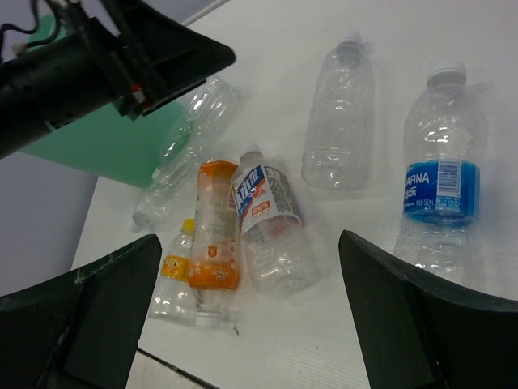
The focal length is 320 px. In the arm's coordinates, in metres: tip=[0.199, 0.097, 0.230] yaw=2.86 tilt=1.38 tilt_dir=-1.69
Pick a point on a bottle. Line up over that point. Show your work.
Bottle: pixel (337, 156)
Going straight down, the gripper lands at: (399, 293)
Offset right in the image ≈ -0.038 m
Offset up in the image ≈ 0.161 m
Image right, in the arm's axes = (cos(yaw), sin(yaw)) = (cos(2.86), sin(2.86)) = (-0.961, 0.278)
Image up, in the arm's axes = (-sin(yaw), cos(yaw)) = (-0.278, -0.961)
Move = offset right × image right + offset up × image up = -0.038 × (-0.961, 0.278) + 0.161 × (-0.278, -0.961) = (-0.008, -0.165) m
Target = tip + move = (0.199, 0.097) + (-0.008, -0.165) = (0.191, -0.068) m
Length of the move = √((-0.008)² + (-0.165)²) = 0.165 m
Lined up before moving (within 0.02 m)? 0.165 ≥ 0.02, so no
